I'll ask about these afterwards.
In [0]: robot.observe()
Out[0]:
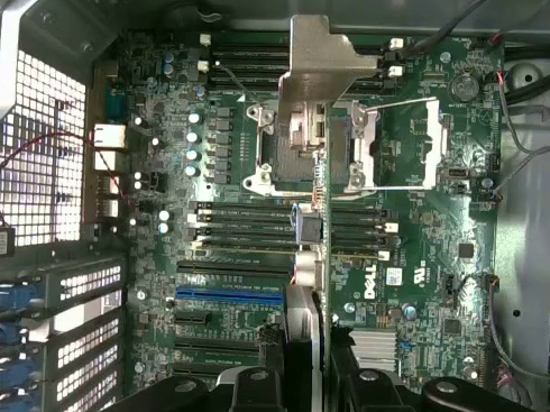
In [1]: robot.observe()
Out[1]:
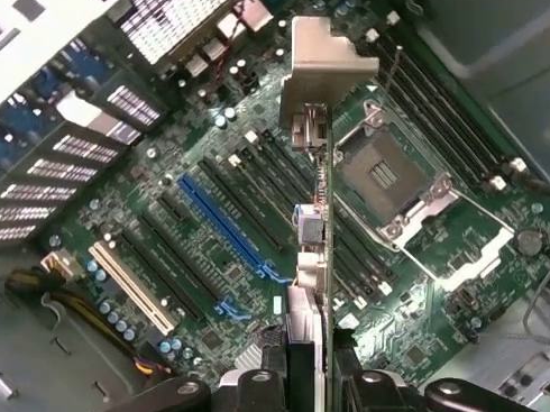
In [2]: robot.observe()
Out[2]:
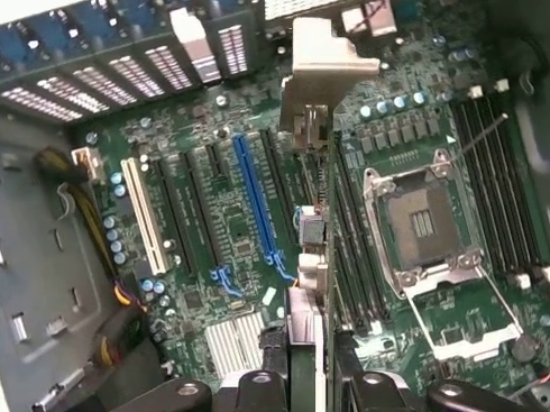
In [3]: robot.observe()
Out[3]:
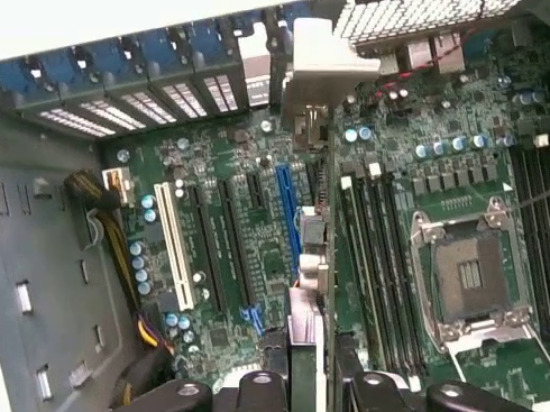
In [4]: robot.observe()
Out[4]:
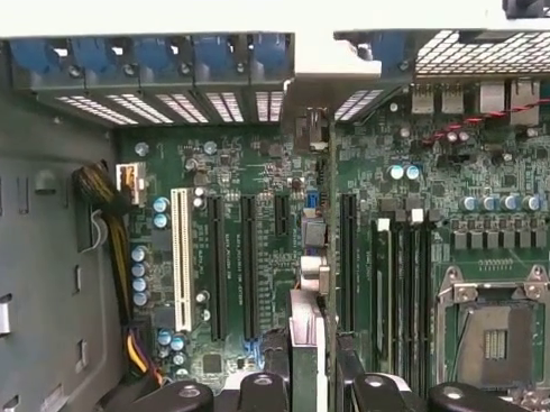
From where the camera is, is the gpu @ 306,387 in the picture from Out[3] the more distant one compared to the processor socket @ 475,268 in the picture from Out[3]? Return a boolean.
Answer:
false
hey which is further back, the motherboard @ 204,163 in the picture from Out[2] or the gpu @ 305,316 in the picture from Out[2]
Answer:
It's the motherboard.
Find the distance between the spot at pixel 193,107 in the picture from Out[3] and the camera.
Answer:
Approximately 26.4 cm.
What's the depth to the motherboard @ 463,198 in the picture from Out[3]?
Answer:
Close to 30.8 cm.
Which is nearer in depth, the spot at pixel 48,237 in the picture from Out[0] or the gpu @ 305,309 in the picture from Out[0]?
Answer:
The gpu @ 305,309 in the picture from Out[0], it seems.
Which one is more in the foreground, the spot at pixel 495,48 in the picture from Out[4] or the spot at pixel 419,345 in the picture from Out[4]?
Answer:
Going with the spot at pixel 495,48 in the picture from Out[4].
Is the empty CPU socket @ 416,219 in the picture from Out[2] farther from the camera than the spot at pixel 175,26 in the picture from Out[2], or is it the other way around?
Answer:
My answer is the empty CPU socket @ 416,219 in the picture from Out[2].
